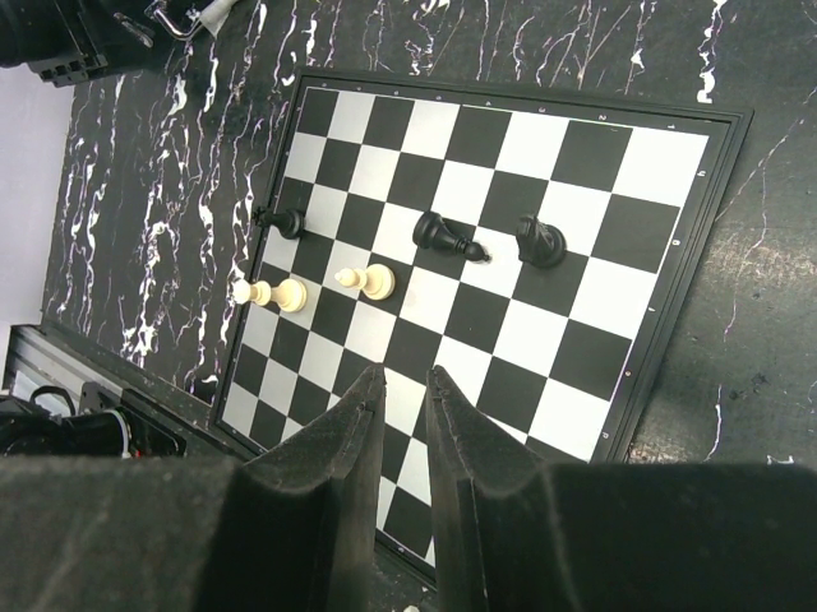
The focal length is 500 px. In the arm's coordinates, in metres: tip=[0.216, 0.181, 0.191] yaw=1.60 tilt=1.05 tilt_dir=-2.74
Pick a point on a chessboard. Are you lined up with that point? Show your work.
Chessboard: pixel (554, 349)
Going straight down, the gripper lands at: (558, 364)
Offset right in the image ≈ -0.002 m
Offset up in the image ≈ 0.009 m
Image right, in the arm's axes = (cos(yaw), sin(yaw)) = (cos(1.60), sin(1.60)) = (-0.029, 1.000)
Image up, in the arm's axes = (-sin(yaw), cos(yaw)) = (-1.000, -0.029)
Move = offset right * image right + offset up * image up = -0.002 * (-0.029, 1.000) + 0.009 * (-1.000, -0.029) = (-0.009, -0.002) m
Goal = tip + move = (0.216, 0.181) + (-0.009, -0.002) = (0.207, 0.179) m
Distance to move = sqrt((-0.009)^2 + (-0.002)^2) = 0.009 m
Lined up (within 0.02 m)? 0.009 < 0.02, so yes
